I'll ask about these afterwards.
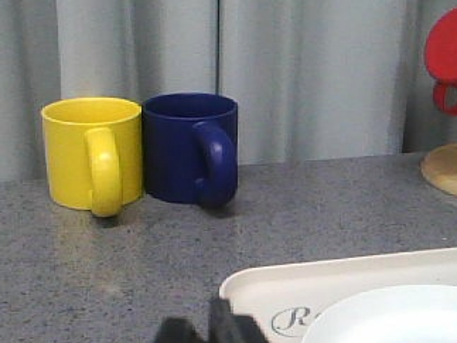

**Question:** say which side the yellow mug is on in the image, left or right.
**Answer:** left

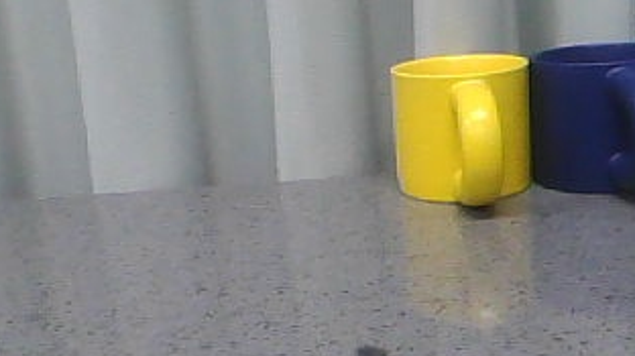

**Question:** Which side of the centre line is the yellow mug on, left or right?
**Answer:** right

